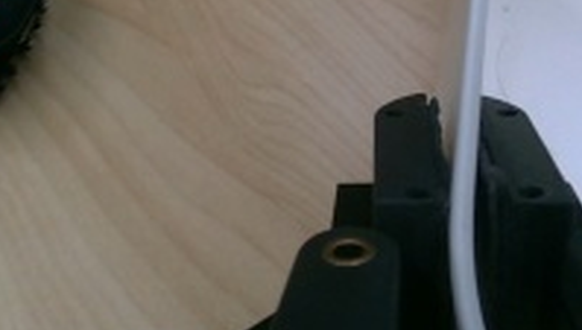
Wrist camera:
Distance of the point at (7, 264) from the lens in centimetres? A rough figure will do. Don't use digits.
Twenty-two centimetres

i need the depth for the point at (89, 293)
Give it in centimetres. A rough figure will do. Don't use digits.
Twenty-two centimetres

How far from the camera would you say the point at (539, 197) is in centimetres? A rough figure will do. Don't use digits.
Eight centimetres

